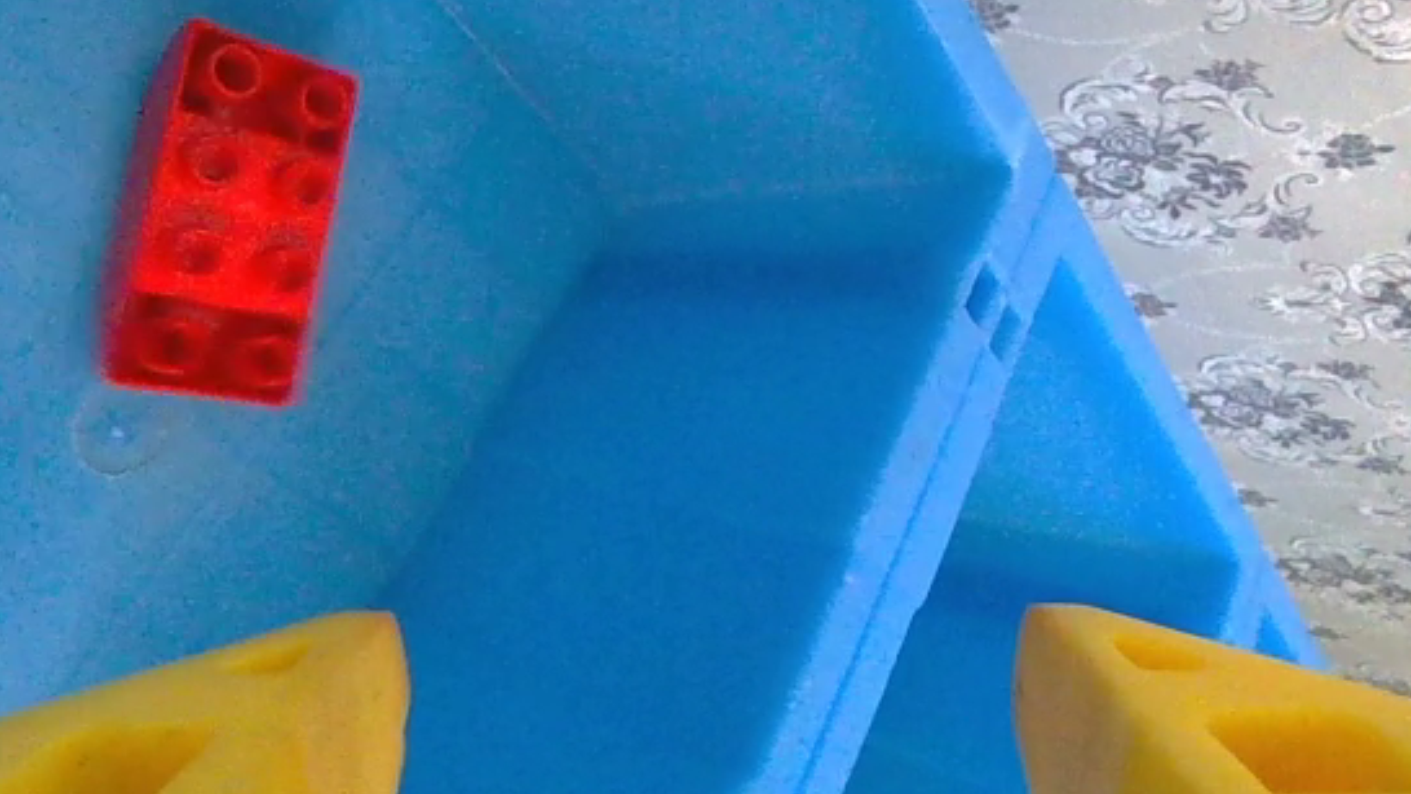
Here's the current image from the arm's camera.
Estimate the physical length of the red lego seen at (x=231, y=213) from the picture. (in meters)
Probably 0.062m.

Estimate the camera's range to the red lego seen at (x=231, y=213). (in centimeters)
17.6cm from the camera.

